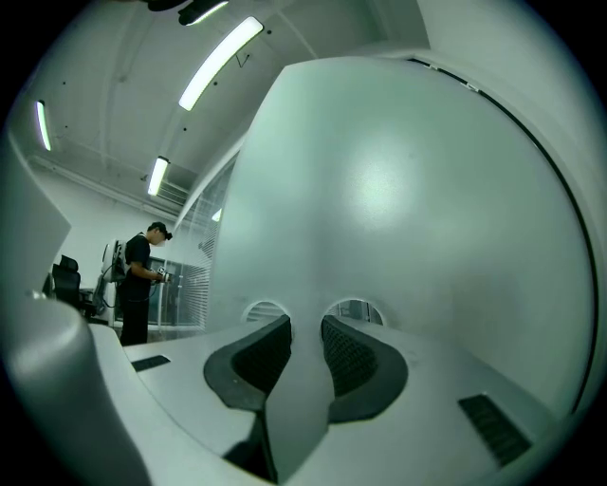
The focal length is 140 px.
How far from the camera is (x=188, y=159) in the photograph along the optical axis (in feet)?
7.669

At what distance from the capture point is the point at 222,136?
2.055 meters

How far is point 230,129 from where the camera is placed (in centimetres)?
196.7
